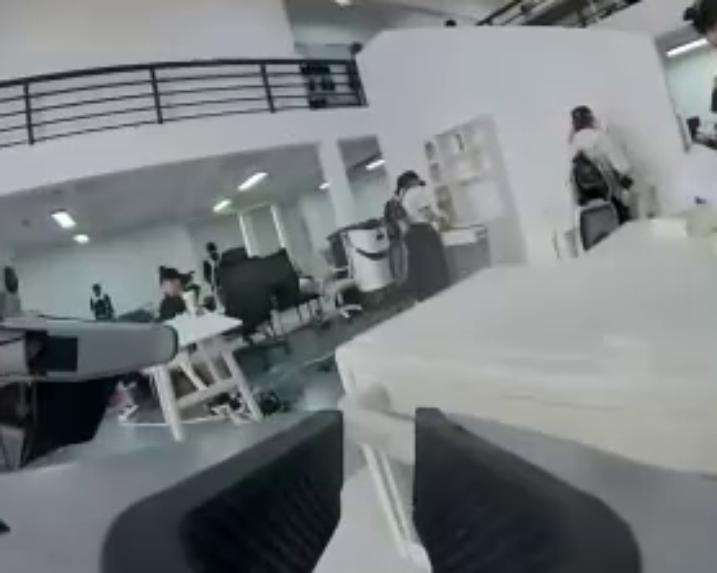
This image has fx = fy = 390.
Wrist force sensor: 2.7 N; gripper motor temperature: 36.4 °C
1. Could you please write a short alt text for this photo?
A tilted view past two dark gripper fingers into a bright white workspace with people, tables and chairs.
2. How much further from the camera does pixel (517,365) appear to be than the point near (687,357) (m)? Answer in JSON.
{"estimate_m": 0.06}
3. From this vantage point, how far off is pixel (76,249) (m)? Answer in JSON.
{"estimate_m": 5.00}
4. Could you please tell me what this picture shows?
It shows a large indoor workspace seen at a slant from a gripper camera, with a pale surface up close, several people among tables and chairs, and a balcony with a dark railing above.
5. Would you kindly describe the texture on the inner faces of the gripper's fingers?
The dark fingers have a ribbed texture made of fine parallel ridges.
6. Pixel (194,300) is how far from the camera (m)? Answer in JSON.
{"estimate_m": 2.68}
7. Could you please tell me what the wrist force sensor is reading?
The wrist force sensor is reading 2.7 N.
